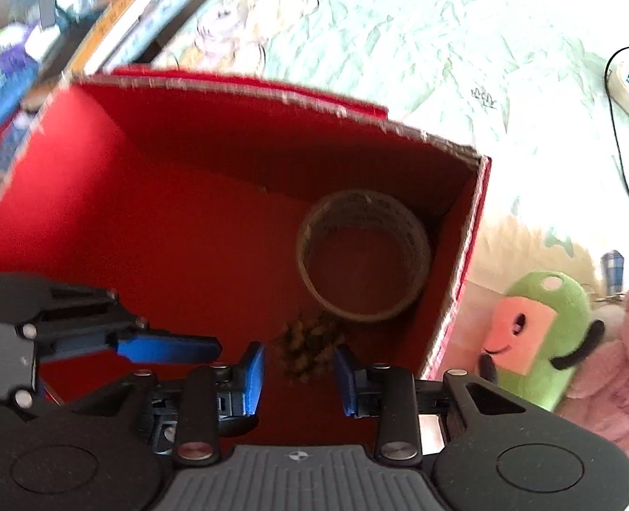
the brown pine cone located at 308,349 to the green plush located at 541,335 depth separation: 7 cm.
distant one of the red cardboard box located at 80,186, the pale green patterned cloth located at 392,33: The pale green patterned cloth.
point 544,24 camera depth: 31 cm.
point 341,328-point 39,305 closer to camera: Point 39,305.
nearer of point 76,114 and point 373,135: Point 373,135.
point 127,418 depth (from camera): 6 cm.
